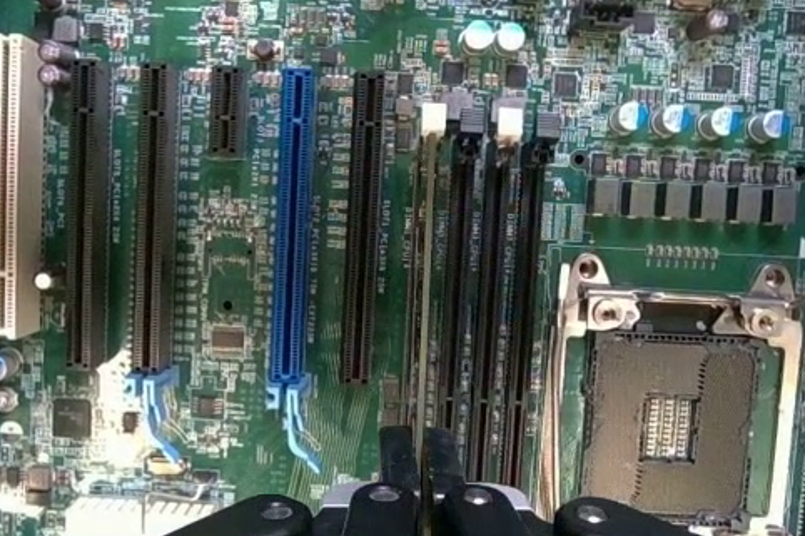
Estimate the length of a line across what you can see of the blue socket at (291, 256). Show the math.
Real size ≈ 9.0 cm
Edge pixels: (286, 386), (300, 68)
Size in the image = √((300 - 286)² + (386 - 68)²) = 318 px
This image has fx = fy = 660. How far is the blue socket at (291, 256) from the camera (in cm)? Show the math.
Depth = focal length × real size / size in the image = 660 × 9.0 / 318 = 18.7 cm
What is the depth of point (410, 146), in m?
0.193
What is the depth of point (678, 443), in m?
0.198
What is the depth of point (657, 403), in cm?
19.7
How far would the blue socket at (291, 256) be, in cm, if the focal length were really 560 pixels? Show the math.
Depth = focal length × real size / size in the image = 560 × 9.0 / 318 = 15.8 cm
